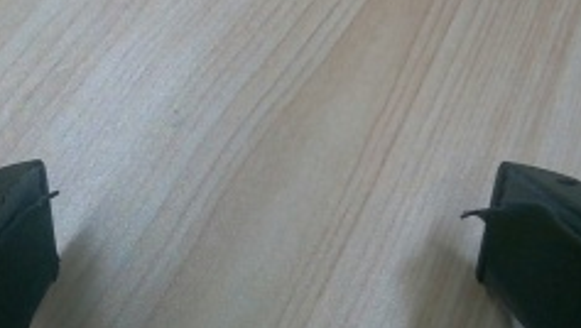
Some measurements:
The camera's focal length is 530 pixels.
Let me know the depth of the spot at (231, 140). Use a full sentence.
In this image, the depth of the spot at (231, 140) is roughly 11.4 centimeters.
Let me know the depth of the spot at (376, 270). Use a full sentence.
In this image, the depth of the spot at (376, 270) is roughly 10.4 centimeters.
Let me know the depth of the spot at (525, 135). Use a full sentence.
In this image, the depth of the spot at (525, 135) is roughly 12.3 centimeters.
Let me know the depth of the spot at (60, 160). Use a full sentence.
In this image, the depth of the spot at (60, 160) is roughly 10.7 centimeters.
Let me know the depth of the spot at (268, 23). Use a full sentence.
In this image, the depth of the spot at (268, 23) is roughly 13.0 centimeters.
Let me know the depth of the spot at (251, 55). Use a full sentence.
In this image, the depth of the spot at (251, 55) is roughly 12.5 centimeters.
